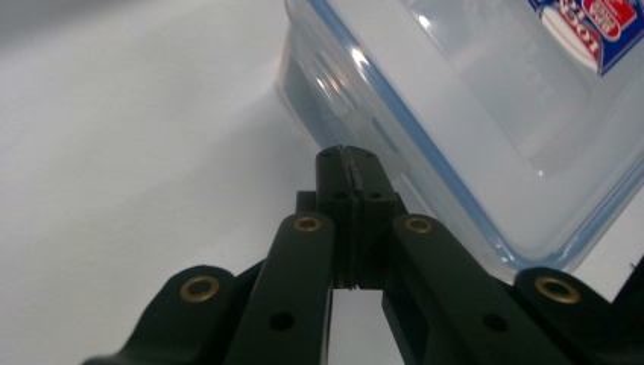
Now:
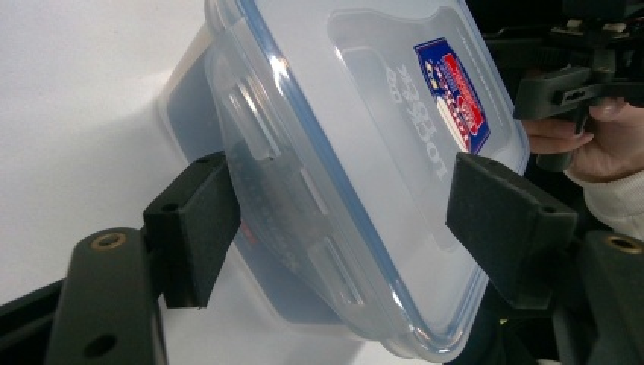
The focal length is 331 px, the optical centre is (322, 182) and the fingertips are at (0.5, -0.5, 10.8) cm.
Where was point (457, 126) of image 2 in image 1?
[578, 36]
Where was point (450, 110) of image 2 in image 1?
[566, 19]
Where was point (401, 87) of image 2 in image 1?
[485, 13]
